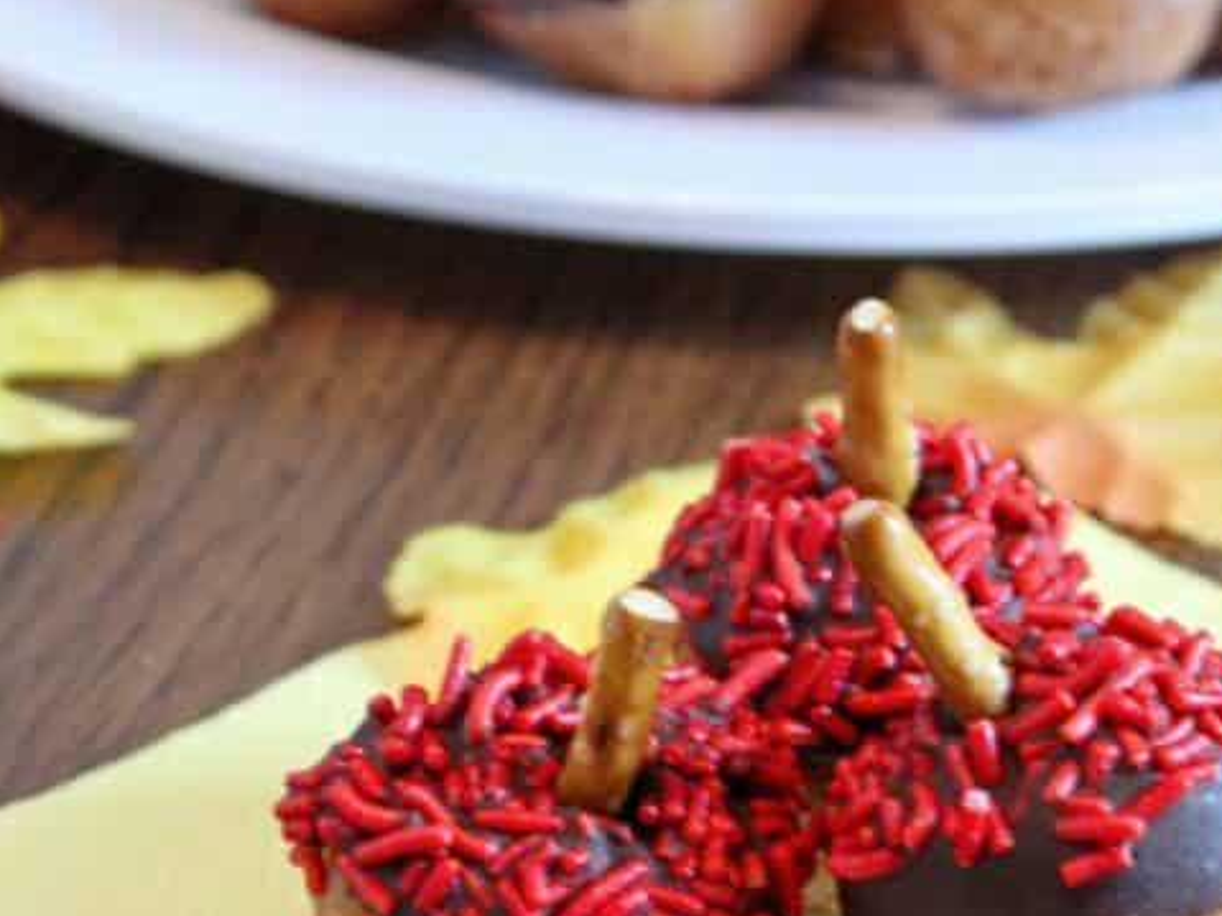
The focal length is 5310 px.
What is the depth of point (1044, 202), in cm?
47.3
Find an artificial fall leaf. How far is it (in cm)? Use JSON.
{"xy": [1156, 389], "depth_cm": 47.1}
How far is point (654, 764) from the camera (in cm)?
36.5
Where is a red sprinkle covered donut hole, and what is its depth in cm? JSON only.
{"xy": [549, 891], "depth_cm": 35.6}
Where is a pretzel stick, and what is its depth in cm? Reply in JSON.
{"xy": [621, 700], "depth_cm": 35.5}
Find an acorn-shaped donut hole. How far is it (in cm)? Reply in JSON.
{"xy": [1082, 879], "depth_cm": 34.8}
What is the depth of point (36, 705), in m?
0.432
